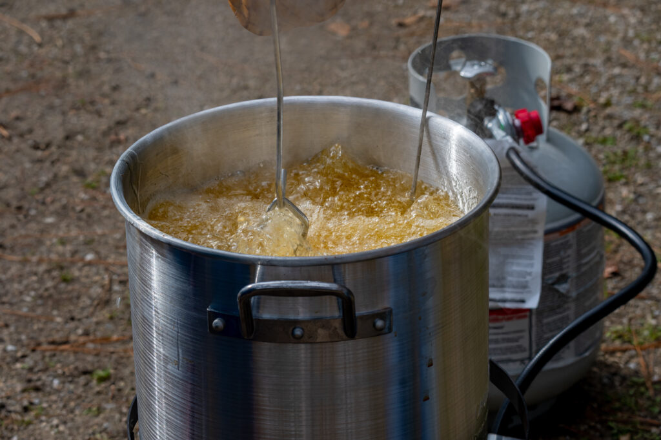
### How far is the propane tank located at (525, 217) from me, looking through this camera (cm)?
131.6

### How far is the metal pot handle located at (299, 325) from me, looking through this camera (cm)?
90.9

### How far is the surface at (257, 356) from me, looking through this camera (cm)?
92.8

